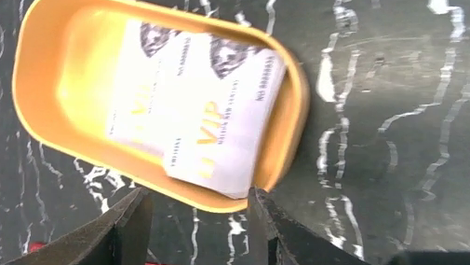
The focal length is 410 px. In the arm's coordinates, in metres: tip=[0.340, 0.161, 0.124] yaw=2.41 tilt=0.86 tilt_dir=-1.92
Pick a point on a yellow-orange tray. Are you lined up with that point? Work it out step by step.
Yellow-orange tray: at (78, 16)
Where the gripper would land if it went straight down: (266, 164)
Error right in the picture ≈ -0.139 m
Error up in the picture ≈ 0.098 m
Picture right, in the arm's axes = (cos(yaw), sin(yaw)) = (cos(2.41), sin(2.41)) = (-0.744, 0.668)
Picture up, in the arm's axes = (-sin(yaw), cos(yaw)) = (-0.668, -0.744)
Move = error right · picture right + error up · picture up = -0.139 · (-0.744, 0.668) + 0.098 · (-0.668, -0.744) = (0.038, -0.166) m
Goal = tip + move = (0.340, 0.161) + (0.038, -0.166) = (0.378, -0.005) m
Distance to move = √(0.038² + (-0.166)²) = 0.170 m
Lined up (within 0.02 m)? 0.170 ≥ 0.02, so no
